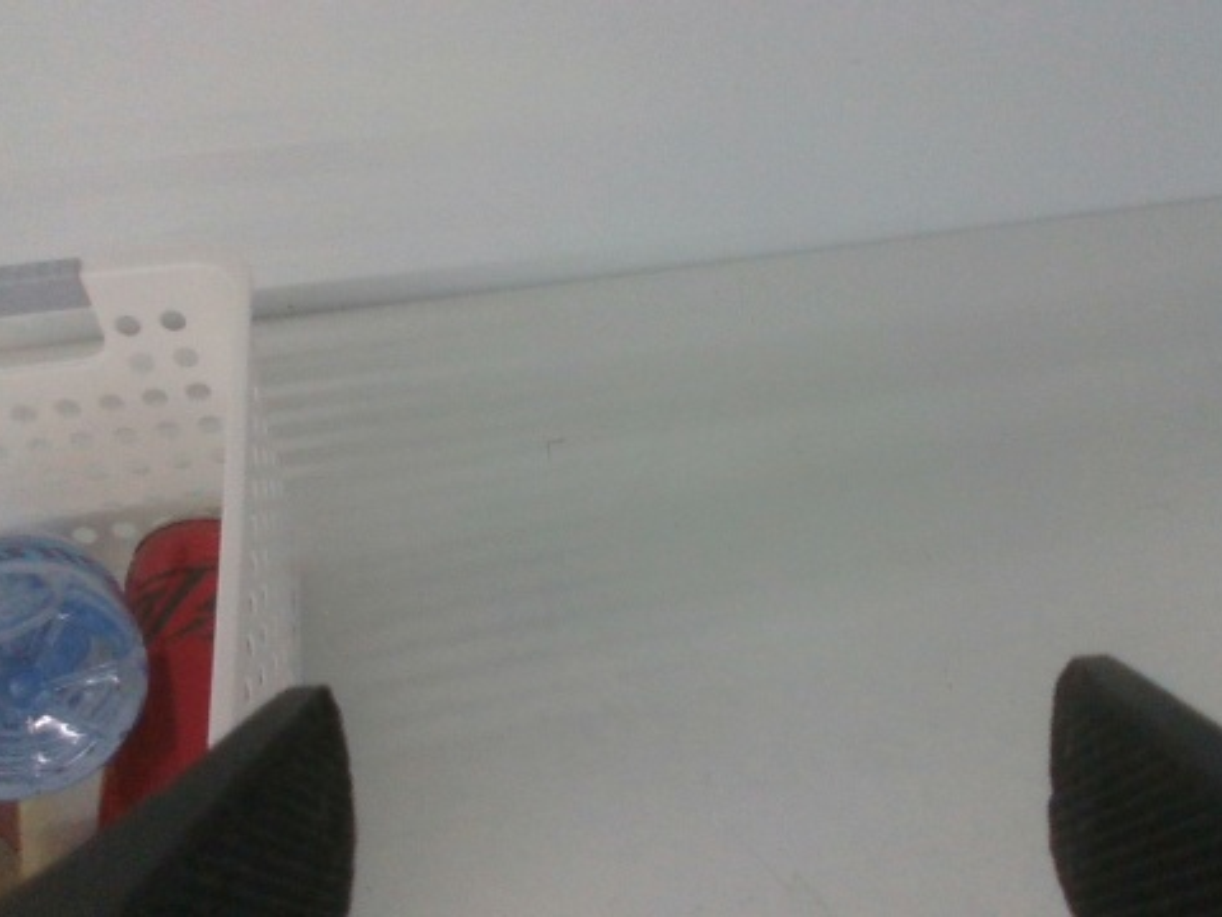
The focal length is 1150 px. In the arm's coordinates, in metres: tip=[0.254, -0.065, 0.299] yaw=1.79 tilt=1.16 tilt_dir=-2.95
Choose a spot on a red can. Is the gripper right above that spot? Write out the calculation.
Red can: at (174, 607)
Spot straight below the gripper: below the picture
Offset right in the picture ≈ -0.161 m
Offset up in the picture ≈ 0.179 m
Picture right, in the arm's axes = (cos(yaw), sin(yaw)) = (cos(1.79), sin(1.79)) = (-0.217, 0.976)
Picture up, in the arm's axes = (-sin(yaw), cos(yaw)) = (-0.976, -0.217)
Move = offset right × picture right + offset up × picture up = -0.161 × (-0.217, 0.976) + 0.179 × (-0.976, -0.217) = (-0.140, -0.196) m
Goal = tip + move = (0.254, -0.065) + (-0.140, -0.196) = (0.114, -0.261) m
Length of the move = √((-0.140)² + (-0.196)²) = 0.241 m
Lined up (within 0.02 m)? 0.241 ≥ 0.02, so no
